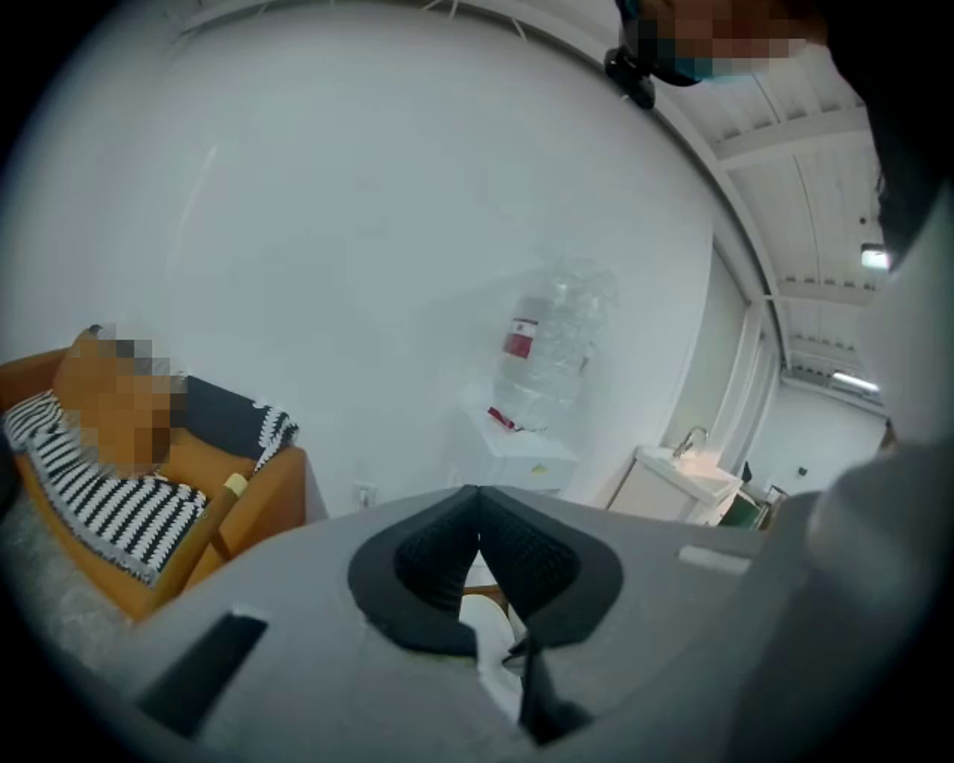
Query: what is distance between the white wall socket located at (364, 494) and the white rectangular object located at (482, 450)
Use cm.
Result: 56.2 centimeters.
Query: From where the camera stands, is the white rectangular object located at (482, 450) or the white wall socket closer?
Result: The white rectangular object.
